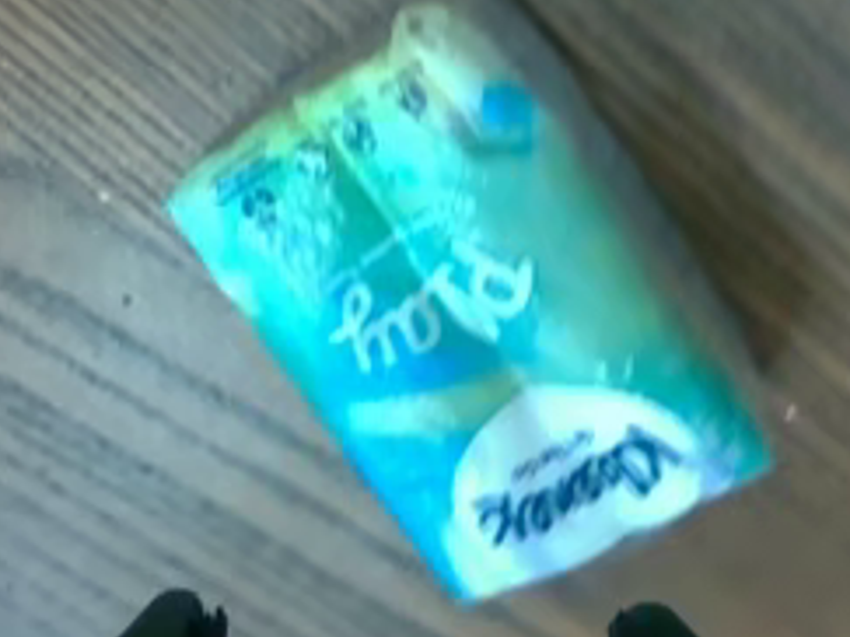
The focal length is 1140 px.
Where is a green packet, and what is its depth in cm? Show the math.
Position in the image: (428, 229)
Edges: (319, 72), (639, 531)
Size in pixels = sqrt((639 - 319)^2 + (531 - 72)^2) = 560 px
Physical size ≈ 7.3 cm
Distance from the camera = focal length * physical size / size in pixels = 1140 * 7.3 / 560 = 14.9 cm
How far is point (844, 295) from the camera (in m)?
0.161
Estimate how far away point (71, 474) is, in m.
0.201
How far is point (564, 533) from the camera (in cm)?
15.3
